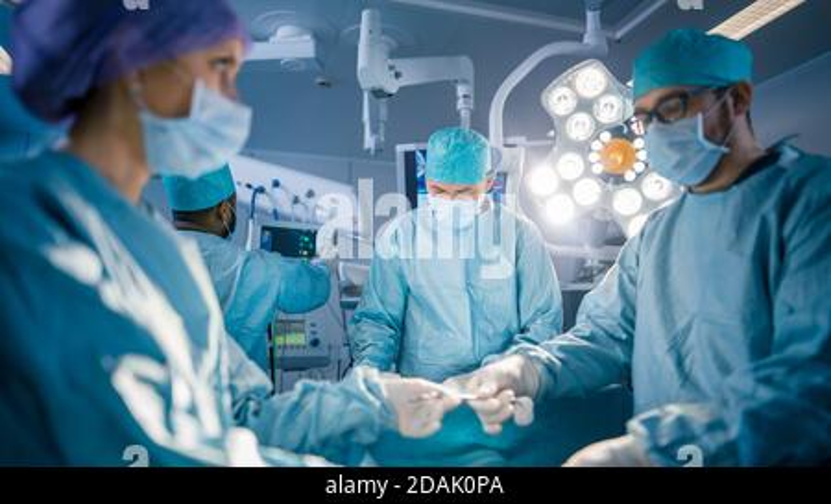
Q1. Are the camera and the eyeglasses separated by more than 220 cm? Reply YES or NO.
A1. NO

Q2. Give me the depth of the surface at [595, 353]. (in centimeters) No need to be exact.
A2. 116

Q3. distance camera the white latex glove located at [501, 392]
(in centimeters) No need to be exact.
A3. 104

Q4. Guess how far the surface at [782, 58] is from the lens. (in centimeters) No need to be exact.
A4. 149

Q5. farther from camera: the surgeon in blue gown located at [453, 298] or the blue face mask located at [194, 135]?
A5. surgeon in blue gown

Q6. Do you think the teal surgical cap located at [693, 61] or the surface at [442, 266] is closer to the camera?
A6. teal surgical cap located at [693, 61]

